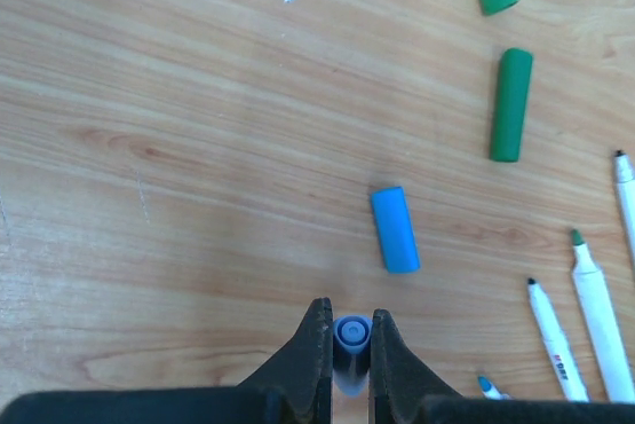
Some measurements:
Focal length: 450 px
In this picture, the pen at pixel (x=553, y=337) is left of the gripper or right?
Right
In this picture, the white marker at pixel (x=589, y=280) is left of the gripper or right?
Right
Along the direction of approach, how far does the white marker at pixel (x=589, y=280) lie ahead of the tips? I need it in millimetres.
45 millimetres
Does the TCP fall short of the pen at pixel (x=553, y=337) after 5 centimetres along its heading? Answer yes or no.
No
